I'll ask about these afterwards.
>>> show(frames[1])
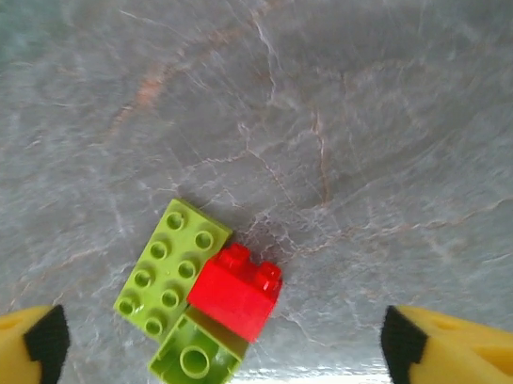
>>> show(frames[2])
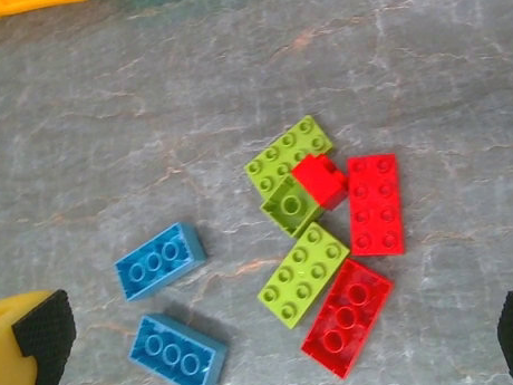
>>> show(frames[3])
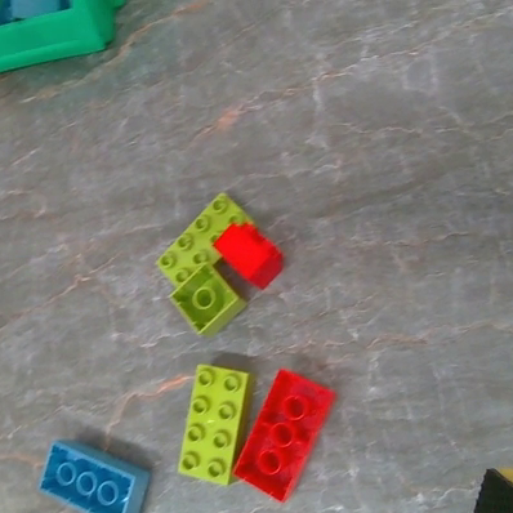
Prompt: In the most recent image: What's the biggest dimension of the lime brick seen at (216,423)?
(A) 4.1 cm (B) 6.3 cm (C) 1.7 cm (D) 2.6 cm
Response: B

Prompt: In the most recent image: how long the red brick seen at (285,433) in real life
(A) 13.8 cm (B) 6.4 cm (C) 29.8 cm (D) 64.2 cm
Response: B

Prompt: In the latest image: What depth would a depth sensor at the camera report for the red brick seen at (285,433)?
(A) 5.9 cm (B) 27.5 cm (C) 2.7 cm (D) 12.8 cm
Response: B

